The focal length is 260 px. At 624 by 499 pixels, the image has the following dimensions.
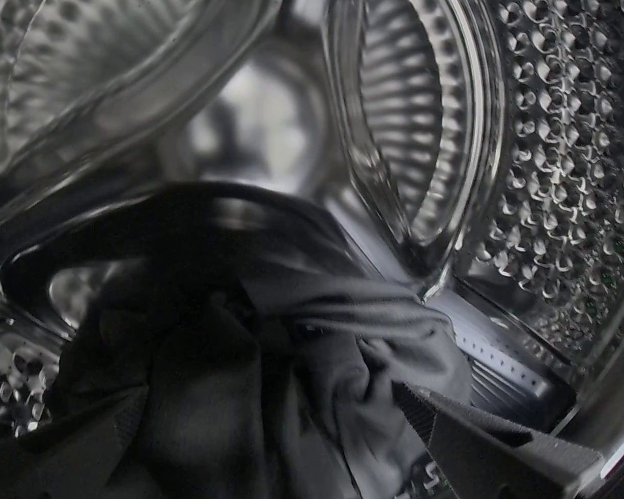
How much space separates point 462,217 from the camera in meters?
0.273

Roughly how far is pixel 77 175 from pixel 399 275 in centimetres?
27.2

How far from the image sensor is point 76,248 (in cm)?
13.8

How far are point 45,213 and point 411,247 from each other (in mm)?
305

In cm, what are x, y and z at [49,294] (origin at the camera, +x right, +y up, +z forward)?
(-20.9, -3.6, 14.8)

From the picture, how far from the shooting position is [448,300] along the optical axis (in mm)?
269

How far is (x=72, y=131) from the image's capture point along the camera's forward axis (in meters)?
0.102

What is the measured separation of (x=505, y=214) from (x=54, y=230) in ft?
1.275

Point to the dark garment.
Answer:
(220, 498)

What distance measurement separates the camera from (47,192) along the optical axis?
0.111 meters

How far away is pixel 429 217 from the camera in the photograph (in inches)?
10.43

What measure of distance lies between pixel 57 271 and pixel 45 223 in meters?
0.045

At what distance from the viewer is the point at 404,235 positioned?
24.8 cm

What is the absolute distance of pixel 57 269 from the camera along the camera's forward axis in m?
0.141

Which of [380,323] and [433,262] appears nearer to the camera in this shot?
[380,323]

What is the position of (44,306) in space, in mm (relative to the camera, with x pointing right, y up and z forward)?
(-220, -48, 149)

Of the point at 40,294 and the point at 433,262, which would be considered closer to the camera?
the point at 40,294

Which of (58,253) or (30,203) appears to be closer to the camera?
(30,203)

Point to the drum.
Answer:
[586, 89]
